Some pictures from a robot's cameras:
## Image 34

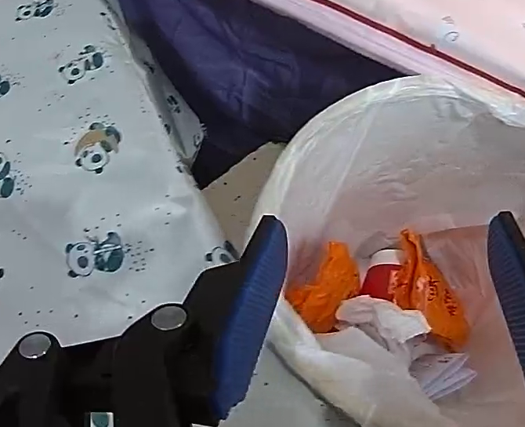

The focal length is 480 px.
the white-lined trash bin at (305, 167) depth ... 290 millimetres.
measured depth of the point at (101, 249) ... 262 millimetres.
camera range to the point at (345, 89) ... 626 millimetres.
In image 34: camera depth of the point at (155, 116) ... 318 millimetres.
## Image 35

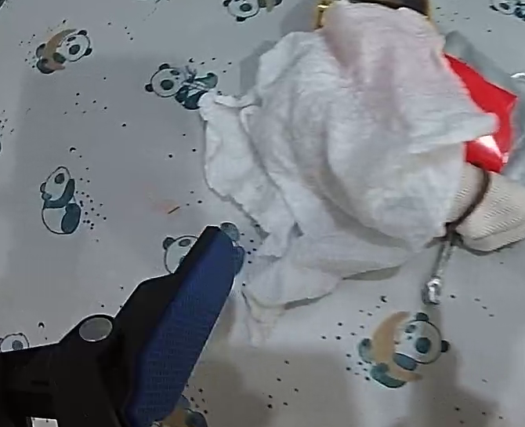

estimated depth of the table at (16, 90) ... 236 millimetres.
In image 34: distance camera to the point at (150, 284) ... 253 millimetres.
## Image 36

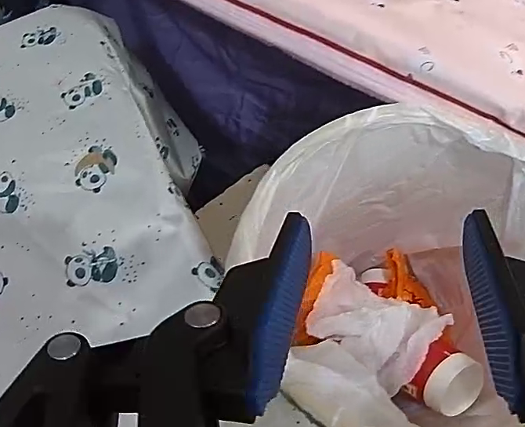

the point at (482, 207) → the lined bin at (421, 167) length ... 63 millimetres.
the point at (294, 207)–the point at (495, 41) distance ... 214 millimetres.
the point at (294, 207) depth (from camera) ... 338 millimetres.
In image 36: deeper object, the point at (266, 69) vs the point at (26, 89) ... The point at (266, 69).
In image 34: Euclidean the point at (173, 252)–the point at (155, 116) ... 104 millimetres.
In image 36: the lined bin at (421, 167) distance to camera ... 370 millimetres.
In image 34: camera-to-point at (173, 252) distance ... 264 millimetres.
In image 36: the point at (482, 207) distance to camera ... 371 millimetres.
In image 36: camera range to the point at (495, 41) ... 343 millimetres.
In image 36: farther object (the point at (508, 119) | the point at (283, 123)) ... The point at (283, 123).
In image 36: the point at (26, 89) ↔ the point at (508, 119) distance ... 378 millimetres.
